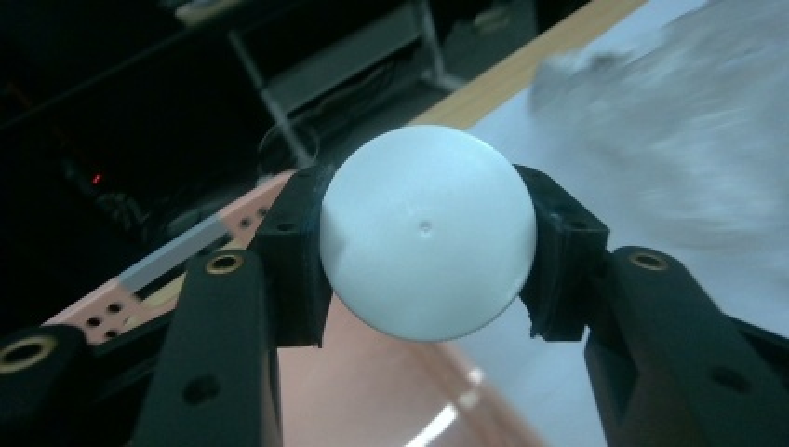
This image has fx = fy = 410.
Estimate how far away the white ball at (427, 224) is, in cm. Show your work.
True span: about 5.0 cm
Edge pixels: (427, 125), (427, 339)
Span in pixels = 339 - 125 = 214 px
Depth = focal length * true span / span in pixels = 410 * 5.0 / 214 = 9.6 cm
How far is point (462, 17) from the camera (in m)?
2.184
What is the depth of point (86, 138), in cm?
152.0
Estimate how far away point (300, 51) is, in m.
1.560
